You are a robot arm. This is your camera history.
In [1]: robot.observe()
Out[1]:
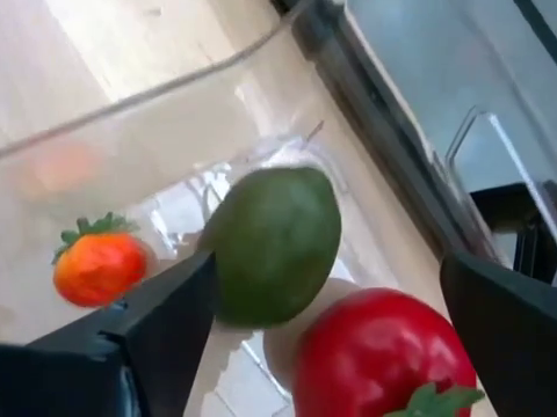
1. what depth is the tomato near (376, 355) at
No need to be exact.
Along the camera's viewing axis, the tomato near (376, 355) is 12 cm out.
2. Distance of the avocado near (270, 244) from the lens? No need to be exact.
The avocado near (270, 244) sits 12 cm from the camera.
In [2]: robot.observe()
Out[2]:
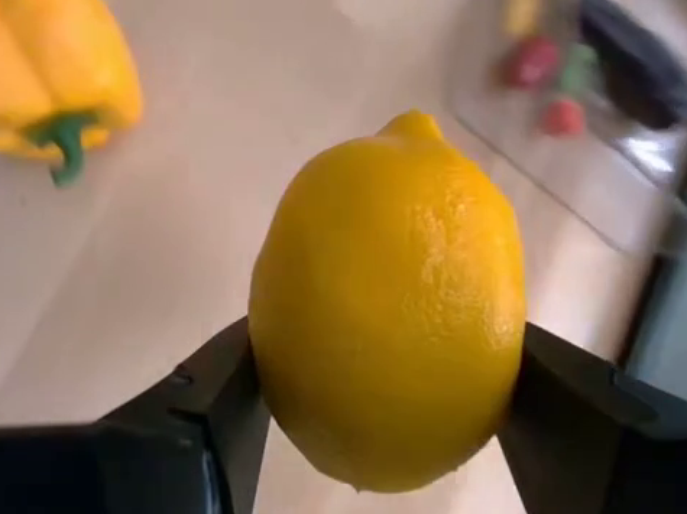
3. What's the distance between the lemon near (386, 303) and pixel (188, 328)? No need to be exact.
The 3D distance between the lemon near (386, 303) and pixel (188, 328) comes to 20 cm.
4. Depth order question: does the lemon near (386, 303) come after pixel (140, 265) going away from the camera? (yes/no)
No
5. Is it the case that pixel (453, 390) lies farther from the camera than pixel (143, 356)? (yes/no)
No
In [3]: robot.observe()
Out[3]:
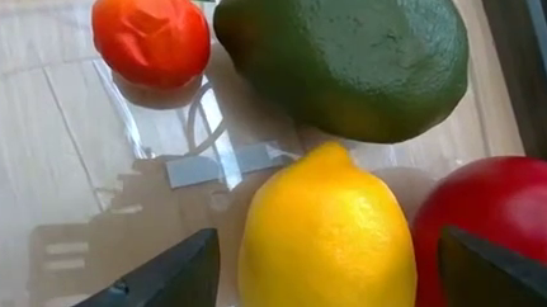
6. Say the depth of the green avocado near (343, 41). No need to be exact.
The range from the camera to the green avocado near (343, 41) is 11 cm.
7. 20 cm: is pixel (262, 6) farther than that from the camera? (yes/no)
No
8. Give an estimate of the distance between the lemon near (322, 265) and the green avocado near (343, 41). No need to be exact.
distance from the lemon near (322, 265) to the green avocado near (343, 41) is roughly 6 cm
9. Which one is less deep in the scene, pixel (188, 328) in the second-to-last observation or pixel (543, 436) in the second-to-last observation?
Looking at pixel (188, 328) in the second-to-last observation and pixel (543, 436) in the second-to-last observation, what sits nearer the lens is pixel (543, 436) in the second-to-last observation.
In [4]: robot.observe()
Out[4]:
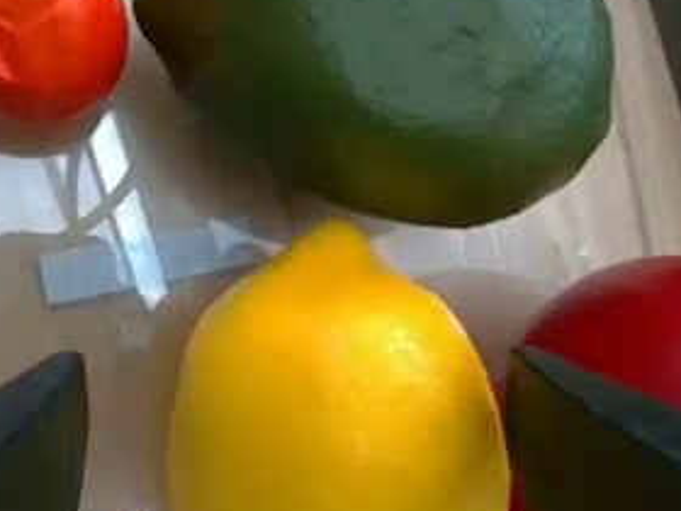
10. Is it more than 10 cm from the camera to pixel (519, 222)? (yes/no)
Yes
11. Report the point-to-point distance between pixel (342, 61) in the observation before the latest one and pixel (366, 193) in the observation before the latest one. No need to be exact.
Measured point to point, pixel (342, 61) in the observation before the latest one and pixel (366, 193) in the observation before the latest one are 3 cm apart.
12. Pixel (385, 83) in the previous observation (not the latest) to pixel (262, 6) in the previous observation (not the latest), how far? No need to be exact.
A string stretched from pixel (385, 83) in the previous observation (not the latest) to pixel (262, 6) in the previous observation (not the latest) would measure 4 cm.
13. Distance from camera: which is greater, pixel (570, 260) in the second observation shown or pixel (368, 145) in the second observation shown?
For pixel (570, 260) in the second observation shown versus pixel (368, 145) in the second observation shown, the deeper object is pixel (570, 260) in the second observation shown.
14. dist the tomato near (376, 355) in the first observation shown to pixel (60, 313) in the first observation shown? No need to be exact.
The real-world distance between the tomato near (376, 355) in the first observation shown and pixel (60, 313) in the first observation shown is approximately 14 cm.
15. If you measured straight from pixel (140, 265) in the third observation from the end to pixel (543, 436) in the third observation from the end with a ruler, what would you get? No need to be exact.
The real-world distance between pixel (140, 265) in the third observation from the end and pixel (543, 436) in the third observation from the end is approximately 21 cm.
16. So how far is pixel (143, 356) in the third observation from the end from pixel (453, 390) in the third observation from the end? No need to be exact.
distance from pixel (143, 356) in the third observation from the end to pixel (453, 390) in the third observation from the end is roughly 20 cm
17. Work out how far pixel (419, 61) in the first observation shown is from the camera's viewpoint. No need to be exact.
The distance between the lens and pixel (419, 61) in the first observation shown is 21 cm.
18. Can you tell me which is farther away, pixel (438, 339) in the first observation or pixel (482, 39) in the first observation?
Measured from the camera, the farther of pixel (438, 339) in the first observation and pixel (482, 39) in the first observation is pixel (482, 39) in the first observation.
